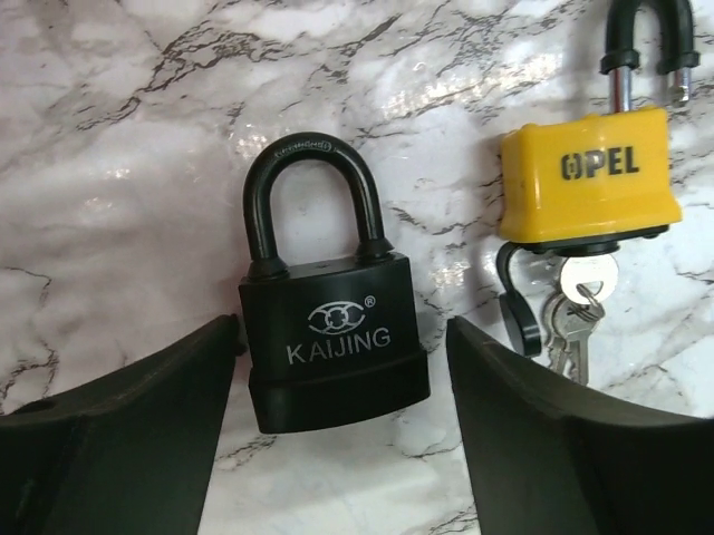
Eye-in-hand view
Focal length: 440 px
Knock the yellow padlock at <587, 184> into the black padlock at <333, 339>: which way does the black padlock at <333, 339> go on camera, left or right?
left
Suppose the image is rotated so its right edge becomes the top edge. Would the yellow padlock at <587, 184> be below or above the black padlock at <333, 339>?
above
